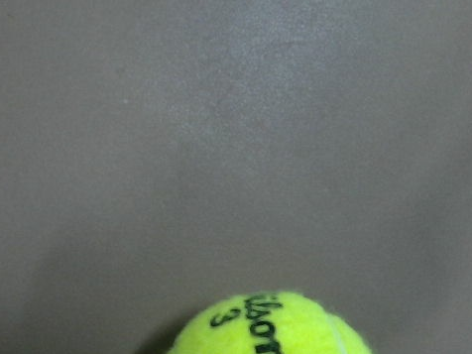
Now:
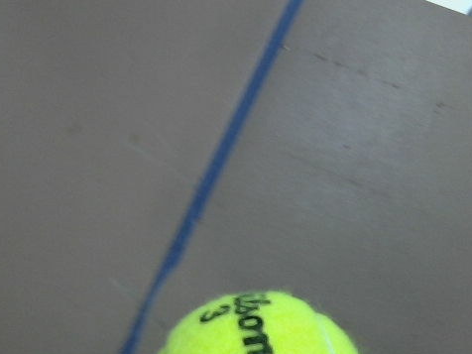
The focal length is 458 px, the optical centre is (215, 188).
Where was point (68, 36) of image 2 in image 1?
out of view
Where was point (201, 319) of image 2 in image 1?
moved
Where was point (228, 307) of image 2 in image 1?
moved
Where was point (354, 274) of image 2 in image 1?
out of view
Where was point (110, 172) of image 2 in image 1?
out of view
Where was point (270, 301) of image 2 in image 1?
moved
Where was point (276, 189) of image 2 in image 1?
out of view
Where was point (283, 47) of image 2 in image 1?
out of view
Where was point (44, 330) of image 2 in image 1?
out of view
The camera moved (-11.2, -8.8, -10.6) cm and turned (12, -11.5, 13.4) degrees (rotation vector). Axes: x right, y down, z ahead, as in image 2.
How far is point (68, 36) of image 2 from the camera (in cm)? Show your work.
Match in image 1: out of view, so can't triangulate
Estimated depth ~ 33.8 cm
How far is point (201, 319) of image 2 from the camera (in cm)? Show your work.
Match in image 1: it moved, so can't triangulate
Estimated depth ~ 15.2 cm
